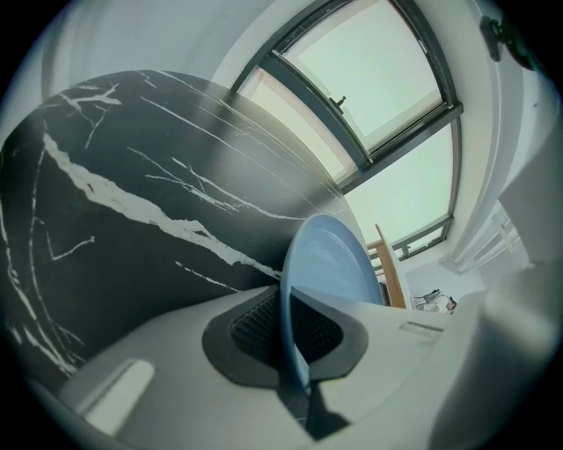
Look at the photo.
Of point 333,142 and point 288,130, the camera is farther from point 333,142.
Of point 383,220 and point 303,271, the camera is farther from point 383,220.
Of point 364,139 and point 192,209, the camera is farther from point 364,139.
